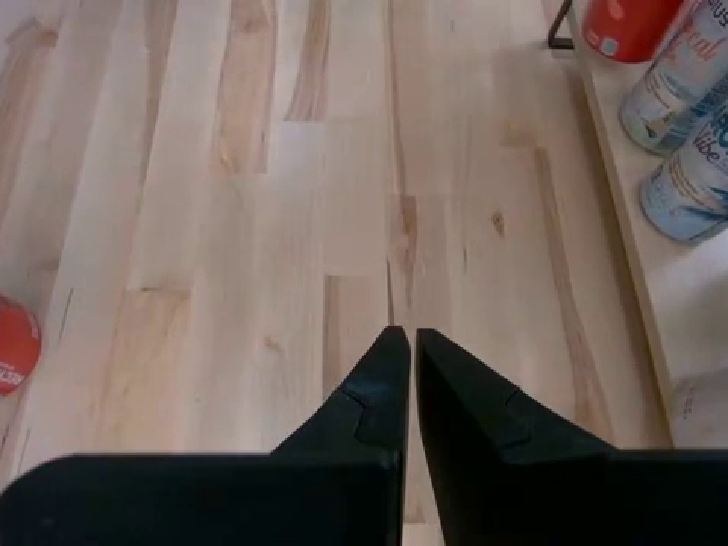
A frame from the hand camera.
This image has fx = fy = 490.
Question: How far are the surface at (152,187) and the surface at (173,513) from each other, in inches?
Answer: 14.2

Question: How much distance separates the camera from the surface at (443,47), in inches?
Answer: 16.7

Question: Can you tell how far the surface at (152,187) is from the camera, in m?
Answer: 0.358

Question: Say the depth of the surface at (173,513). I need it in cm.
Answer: 3.5

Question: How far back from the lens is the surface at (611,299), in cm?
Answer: 34.5

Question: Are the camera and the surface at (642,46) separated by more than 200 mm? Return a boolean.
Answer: True

